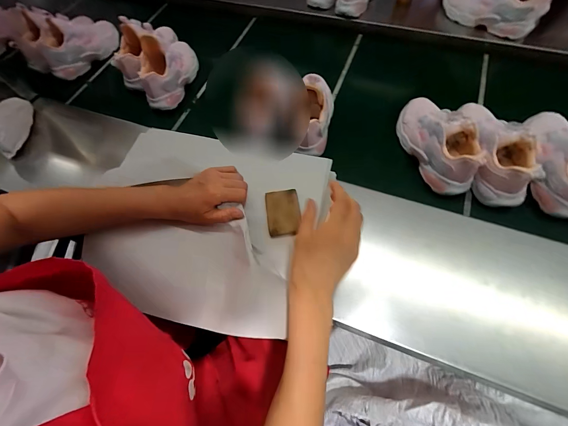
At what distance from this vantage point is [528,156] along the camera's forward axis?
0.46 metres

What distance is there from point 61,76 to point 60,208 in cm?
56.6

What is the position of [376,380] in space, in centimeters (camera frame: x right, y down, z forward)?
(22.8, 41.5, 67.2)

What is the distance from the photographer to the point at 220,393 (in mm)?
376

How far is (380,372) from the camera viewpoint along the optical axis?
0.68 m

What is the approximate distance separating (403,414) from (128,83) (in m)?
0.96

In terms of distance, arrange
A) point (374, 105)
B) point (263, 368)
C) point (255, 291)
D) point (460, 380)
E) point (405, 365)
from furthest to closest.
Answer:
point (374, 105) > point (405, 365) > point (460, 380) > point (263, 368) > point (255, 291)

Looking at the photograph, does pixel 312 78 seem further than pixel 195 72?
No

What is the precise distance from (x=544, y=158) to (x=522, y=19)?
1.218ft

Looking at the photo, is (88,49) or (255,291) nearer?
(255,291)

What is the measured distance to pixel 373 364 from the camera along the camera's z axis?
71.3 centimetres

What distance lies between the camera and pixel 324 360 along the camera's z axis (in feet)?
0.95

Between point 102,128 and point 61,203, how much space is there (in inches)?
12.49

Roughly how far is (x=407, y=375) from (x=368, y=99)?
937mm

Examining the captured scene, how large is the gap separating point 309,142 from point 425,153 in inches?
8.47

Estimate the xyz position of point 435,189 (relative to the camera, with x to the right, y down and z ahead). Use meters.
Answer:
(0.281, -0.044, 0.504)

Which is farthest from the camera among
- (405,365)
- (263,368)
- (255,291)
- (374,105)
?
(374,105)

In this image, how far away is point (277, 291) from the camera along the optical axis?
0.34m

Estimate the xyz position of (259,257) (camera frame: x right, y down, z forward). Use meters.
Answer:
(-0.035, 0.063, 0.382)

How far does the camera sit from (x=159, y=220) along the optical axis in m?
0.41

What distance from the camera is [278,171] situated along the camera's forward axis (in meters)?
0.51

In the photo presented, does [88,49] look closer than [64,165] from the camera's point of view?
No

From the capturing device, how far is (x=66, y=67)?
2.282 feet
